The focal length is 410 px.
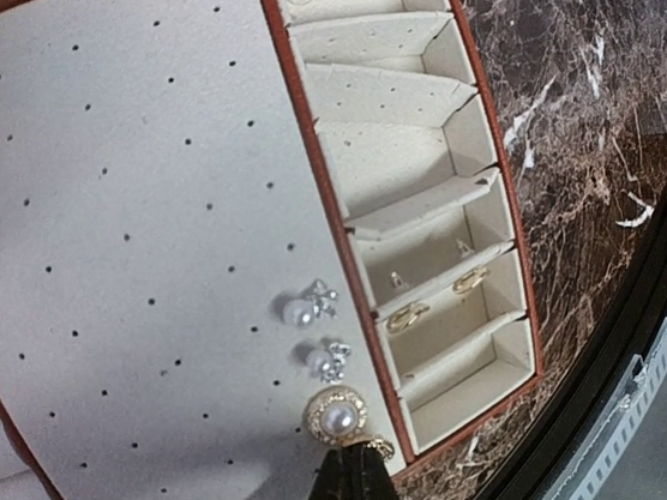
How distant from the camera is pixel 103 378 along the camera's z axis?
7.7 centimetres

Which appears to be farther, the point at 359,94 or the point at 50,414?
the point at 359,94

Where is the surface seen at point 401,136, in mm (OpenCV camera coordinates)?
(21, -35, 123)

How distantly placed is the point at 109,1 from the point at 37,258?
58mm

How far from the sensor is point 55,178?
7.0cm

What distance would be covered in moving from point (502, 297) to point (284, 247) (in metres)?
0.081

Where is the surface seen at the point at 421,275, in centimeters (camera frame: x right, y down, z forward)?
(2.8, 0.8, 12.9)

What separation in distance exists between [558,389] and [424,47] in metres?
0.166

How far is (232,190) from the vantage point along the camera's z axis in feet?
0.282

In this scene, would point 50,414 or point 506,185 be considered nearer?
point 50,414

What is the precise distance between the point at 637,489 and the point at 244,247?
387 millimetres

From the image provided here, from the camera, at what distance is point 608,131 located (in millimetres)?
180

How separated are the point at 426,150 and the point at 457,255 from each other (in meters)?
0.037

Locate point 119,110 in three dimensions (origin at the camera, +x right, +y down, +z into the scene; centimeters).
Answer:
(-4.5, -2.9, 7.5)

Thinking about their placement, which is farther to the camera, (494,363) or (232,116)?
(494,363)

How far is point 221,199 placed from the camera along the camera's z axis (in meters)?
0.085

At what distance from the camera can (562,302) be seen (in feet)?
0.553

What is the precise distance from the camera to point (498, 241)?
12.5 cm

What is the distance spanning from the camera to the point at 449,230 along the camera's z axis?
0.437 feet

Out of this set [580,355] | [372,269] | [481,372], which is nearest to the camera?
[372,269]

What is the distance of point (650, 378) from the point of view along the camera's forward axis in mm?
221

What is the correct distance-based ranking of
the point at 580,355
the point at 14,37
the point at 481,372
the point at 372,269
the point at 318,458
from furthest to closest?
the point at 580,355 → the point at 481,372 → the point at 372,269 → the point at 318,458 → the point at 14,37
